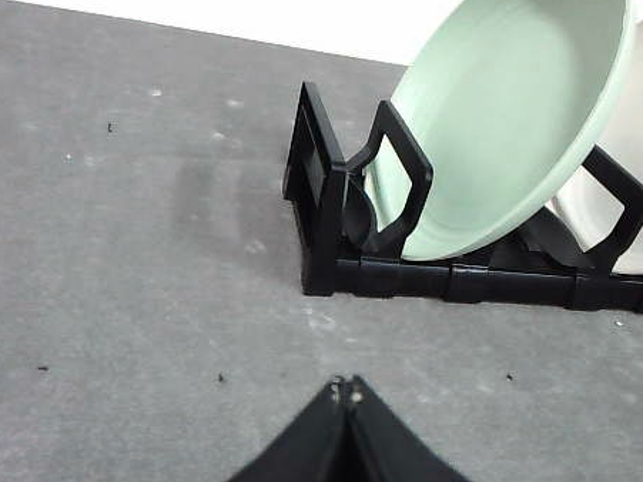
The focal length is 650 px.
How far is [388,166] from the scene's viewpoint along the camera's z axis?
0.437 meters

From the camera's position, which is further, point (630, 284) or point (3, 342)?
point (630, 284)

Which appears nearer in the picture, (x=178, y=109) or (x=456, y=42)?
(x=456, y=42)

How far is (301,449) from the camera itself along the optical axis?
0.096 metres

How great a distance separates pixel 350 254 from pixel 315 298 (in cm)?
3.2

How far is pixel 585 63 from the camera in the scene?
13.39 inches

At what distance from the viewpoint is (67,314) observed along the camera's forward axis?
30.8 cm

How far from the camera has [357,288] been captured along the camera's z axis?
1.202 ft

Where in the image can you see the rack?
[478,260]

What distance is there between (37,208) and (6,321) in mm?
97

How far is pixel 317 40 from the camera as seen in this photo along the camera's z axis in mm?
746

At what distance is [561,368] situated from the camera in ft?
1.146

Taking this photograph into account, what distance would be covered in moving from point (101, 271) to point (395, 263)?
158 mm

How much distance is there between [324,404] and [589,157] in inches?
13.87

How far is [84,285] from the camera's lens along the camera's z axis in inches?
12.89

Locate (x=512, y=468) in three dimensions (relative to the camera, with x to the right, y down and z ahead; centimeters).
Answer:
(8.5, 10.2, 28.3)

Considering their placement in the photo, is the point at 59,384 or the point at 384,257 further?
the point at 384,257

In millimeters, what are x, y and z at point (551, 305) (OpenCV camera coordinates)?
(144, 41, 400)
